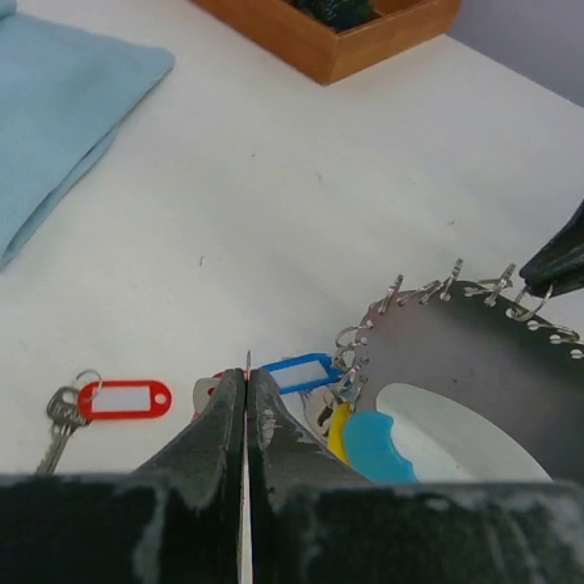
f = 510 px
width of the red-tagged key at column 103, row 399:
0.021 metres
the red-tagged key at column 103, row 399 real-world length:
0.048 metres
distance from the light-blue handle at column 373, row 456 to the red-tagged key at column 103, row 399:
0.141 metres
